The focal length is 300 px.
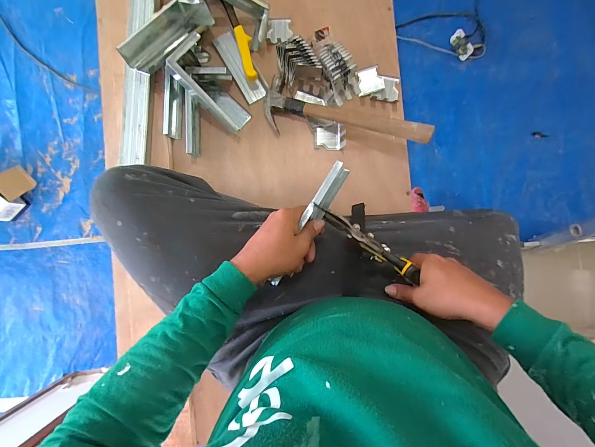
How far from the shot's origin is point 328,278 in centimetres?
45.4

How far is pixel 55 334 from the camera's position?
1315mm

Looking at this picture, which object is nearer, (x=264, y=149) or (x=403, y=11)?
(x=264, y=149)

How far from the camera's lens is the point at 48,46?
51.92 inches

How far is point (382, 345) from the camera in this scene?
27.2 cm

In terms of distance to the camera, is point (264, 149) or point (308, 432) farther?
point (264, 149)

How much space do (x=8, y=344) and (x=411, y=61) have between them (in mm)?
2178

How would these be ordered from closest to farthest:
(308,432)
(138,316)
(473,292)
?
(308,432), (473,292), (138,316)

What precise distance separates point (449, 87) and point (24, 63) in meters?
1.84

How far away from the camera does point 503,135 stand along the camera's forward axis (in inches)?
49.90

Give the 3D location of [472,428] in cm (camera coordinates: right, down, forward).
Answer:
(11.0, 12.8, 18.6)

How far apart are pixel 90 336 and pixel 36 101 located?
1059 mm

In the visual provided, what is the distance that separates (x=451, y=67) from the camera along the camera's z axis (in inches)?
51.18

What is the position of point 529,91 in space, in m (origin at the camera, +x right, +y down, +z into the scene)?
(0.984, -0.562, 1.264)

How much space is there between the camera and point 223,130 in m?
0.59

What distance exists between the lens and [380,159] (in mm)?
590

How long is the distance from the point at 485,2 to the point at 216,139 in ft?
4.97

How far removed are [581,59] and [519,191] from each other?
60.4cm

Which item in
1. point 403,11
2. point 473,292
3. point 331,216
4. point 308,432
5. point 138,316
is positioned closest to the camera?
point 308,432

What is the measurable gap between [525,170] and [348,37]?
1.11 meters

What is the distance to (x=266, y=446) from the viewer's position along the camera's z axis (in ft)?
0.59

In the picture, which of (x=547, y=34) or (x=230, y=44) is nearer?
(x=230, y=44)

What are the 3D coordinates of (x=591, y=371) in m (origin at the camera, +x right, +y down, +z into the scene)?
(0.256, 0.129, 0.258)
